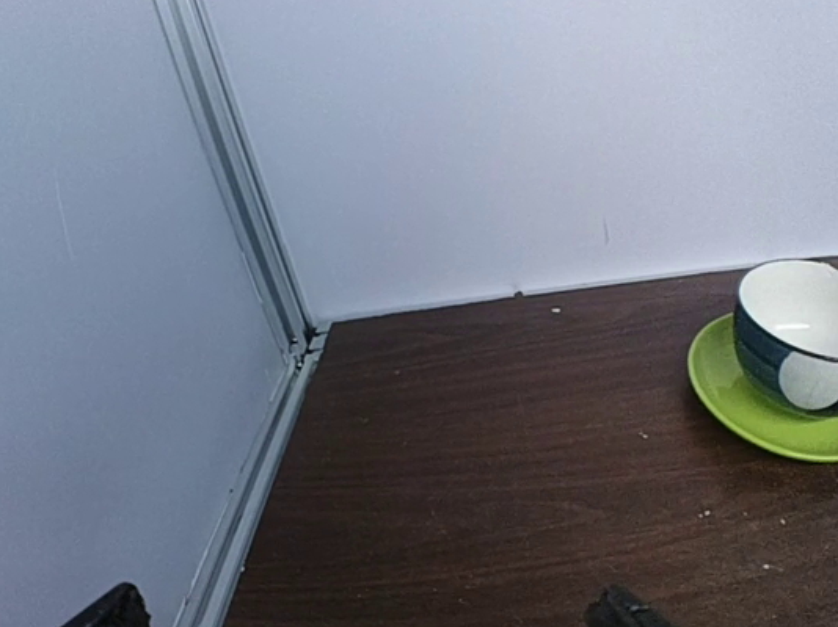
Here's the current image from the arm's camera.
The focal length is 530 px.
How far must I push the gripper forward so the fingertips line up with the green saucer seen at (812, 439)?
around 0.121 meters
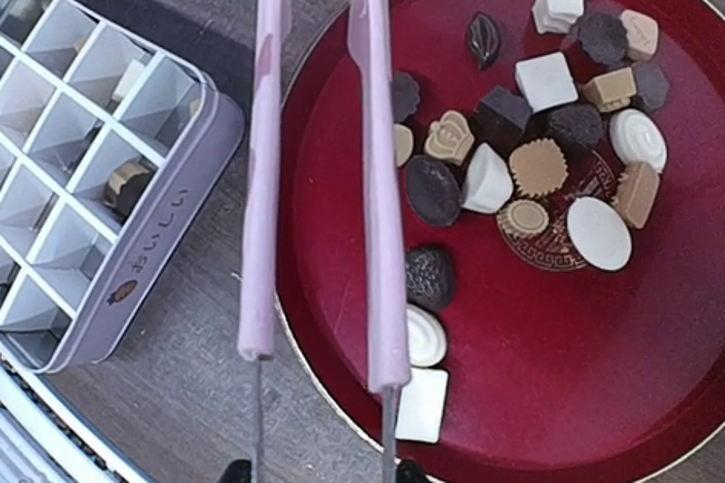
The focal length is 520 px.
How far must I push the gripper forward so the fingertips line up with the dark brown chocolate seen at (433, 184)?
around 0.167 meters
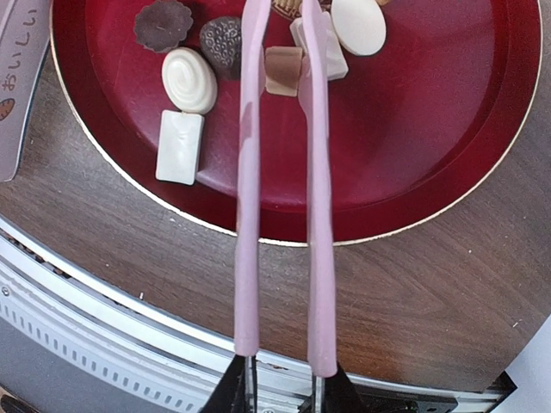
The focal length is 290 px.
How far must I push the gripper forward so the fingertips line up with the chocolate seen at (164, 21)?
around 0.080 meters
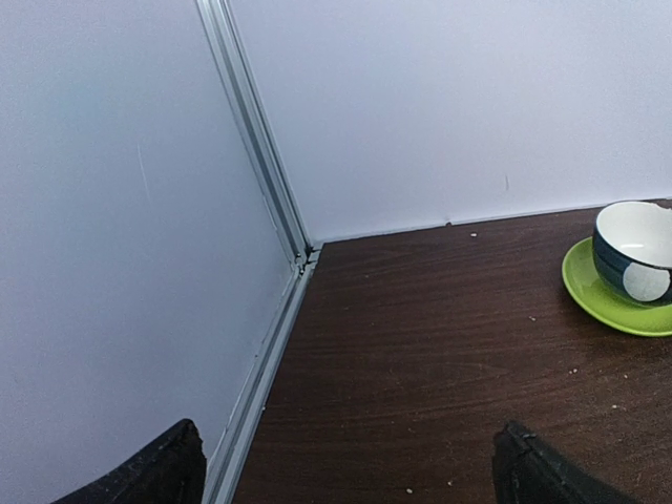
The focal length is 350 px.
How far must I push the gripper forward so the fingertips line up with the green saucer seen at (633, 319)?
around 0.130 meters
